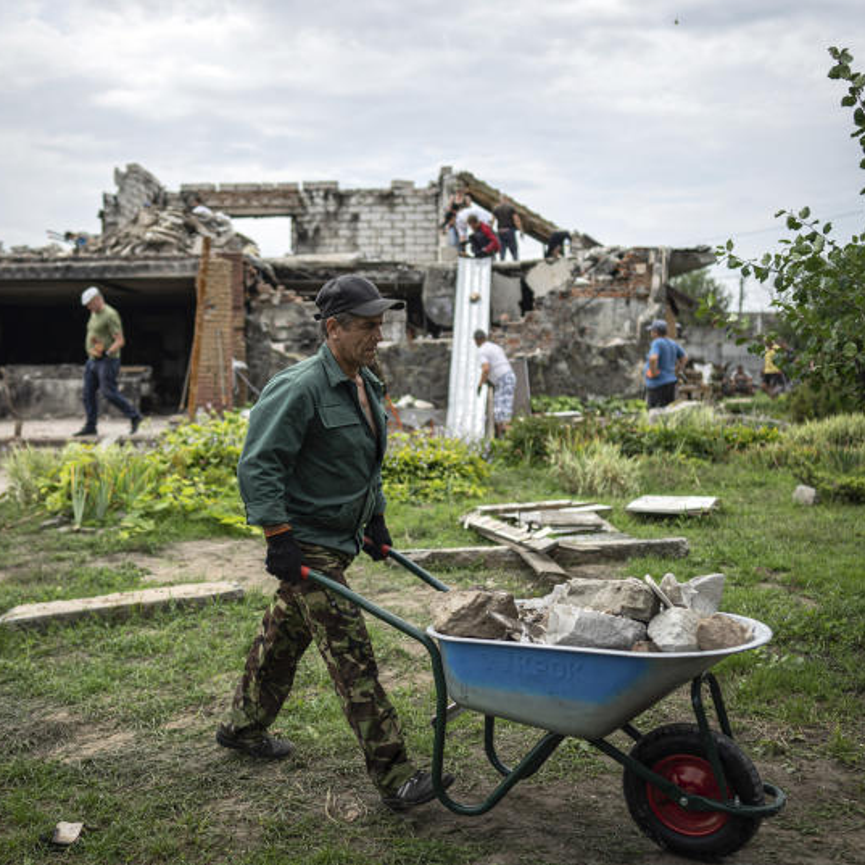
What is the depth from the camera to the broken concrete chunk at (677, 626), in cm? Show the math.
Edge pixels: (646, 629), (698, 629)
Physical size across the view: about 14.6 cm
Size in pixels = 698 - 646 = 52 px
Focal length: about 850 px
Depth = focal length * physical size / size in pixels = 850 * 14.6 / 52 = 238.7 cm
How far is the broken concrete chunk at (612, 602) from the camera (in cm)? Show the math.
Edge pixels: (556, 586), (659, 609)
Physical size across the view: about 32.3 cm
Size in pixels = sqrt((659 - 556)^2 + (609 - 586)^2) = 106 px
Depth = focal length * physical size / size in pixels = 850 * 32.3 / 106 = 259.0 cm
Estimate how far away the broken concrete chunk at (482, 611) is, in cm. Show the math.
Edge pixels: (433, 610), (519, 618)
Physical size across the view: about 26.8 cm
Size in pixels = sqrt((519 - 433)^2 + (618 - 610)^2) = 86 px
Depth = focal length * physical size / size in pixels = 850 * 26.8 / 86 = 264.9 cm
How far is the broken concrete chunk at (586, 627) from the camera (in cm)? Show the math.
Edge pixels: (543, 623), (644, 632)
Physical size across the view: about 28.9 cm
Size in pixels = sqrt((644 - 543)^2 + (632 - 623)^2) = 101 px
Depth = focal length * physical size / size in pixels = 850 * 28.9 / 101 = 243.2 cm
